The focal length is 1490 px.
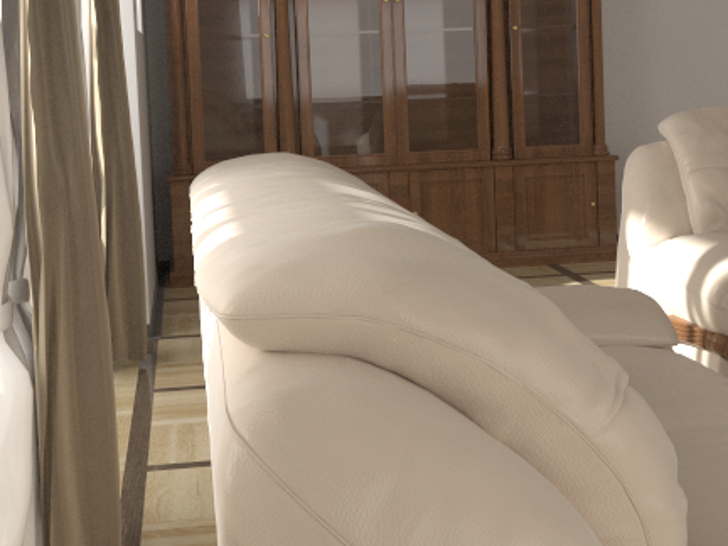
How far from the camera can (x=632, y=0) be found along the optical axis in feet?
26.8

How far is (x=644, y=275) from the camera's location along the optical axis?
168 inches

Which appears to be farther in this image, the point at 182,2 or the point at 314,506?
the point at 182,2

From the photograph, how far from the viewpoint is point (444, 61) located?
753cm

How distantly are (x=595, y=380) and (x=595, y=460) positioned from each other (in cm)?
8

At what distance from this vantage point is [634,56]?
8.22 m

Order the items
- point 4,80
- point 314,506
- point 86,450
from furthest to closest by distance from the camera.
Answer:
point 86,450, point 4,80, point 314,506

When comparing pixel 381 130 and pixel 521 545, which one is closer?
pixel 521 545

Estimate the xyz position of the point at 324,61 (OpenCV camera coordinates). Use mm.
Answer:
(-197, -1059, 7462)

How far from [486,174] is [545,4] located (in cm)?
93

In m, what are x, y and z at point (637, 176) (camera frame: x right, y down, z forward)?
(0.83, -0.29, 4.49)

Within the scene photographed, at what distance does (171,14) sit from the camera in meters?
7.33

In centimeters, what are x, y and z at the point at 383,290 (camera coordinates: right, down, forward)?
(2, 2, 141)

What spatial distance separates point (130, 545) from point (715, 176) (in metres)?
1.95

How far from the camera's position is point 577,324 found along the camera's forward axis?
312 cm

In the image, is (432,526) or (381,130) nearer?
(432,526)

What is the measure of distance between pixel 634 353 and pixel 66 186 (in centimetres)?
119

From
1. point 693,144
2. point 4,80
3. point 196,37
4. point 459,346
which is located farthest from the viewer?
point 196,37

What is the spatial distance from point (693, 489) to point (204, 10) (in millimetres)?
5694

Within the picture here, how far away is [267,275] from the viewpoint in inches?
56.7

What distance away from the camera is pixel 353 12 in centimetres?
745

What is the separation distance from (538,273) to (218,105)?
1.79 metres

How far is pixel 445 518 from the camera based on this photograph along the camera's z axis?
1.32 m
